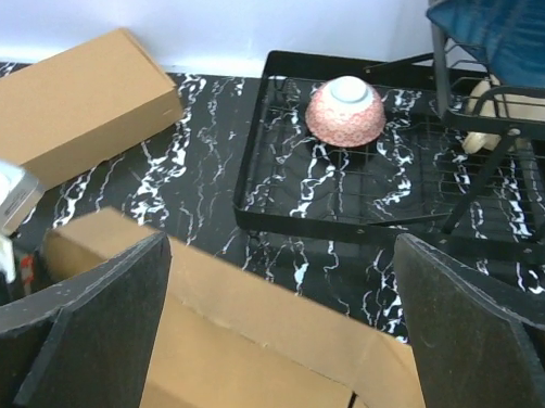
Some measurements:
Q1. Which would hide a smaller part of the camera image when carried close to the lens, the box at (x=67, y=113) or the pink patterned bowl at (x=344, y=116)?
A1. the pink patterned bowl

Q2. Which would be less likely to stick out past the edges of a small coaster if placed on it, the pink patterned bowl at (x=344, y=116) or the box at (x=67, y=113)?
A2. the pink patterned bowl

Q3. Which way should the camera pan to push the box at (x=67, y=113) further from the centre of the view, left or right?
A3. right

